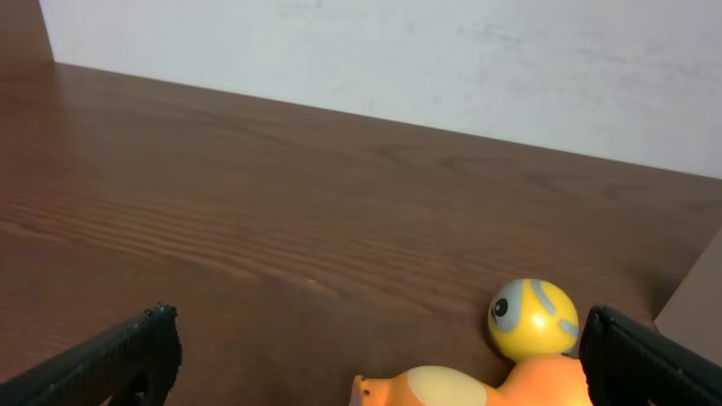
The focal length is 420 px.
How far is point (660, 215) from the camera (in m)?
0.490
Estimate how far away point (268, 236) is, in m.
0.373
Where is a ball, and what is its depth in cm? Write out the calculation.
Pixel: (531, 314)
Edges: (489, 325), (576, 310)
Apparent size = √((576 - 489)² + (325 - 310)²) = 88 px
Physical size ≈ 5.6 cm
Depth = focal length · physical size / apparent size = 420 · 5.6 / 88 = 26.7 cm
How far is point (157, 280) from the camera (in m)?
0.315
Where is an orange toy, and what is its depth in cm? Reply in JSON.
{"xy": [543, 388], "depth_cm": 21.3}
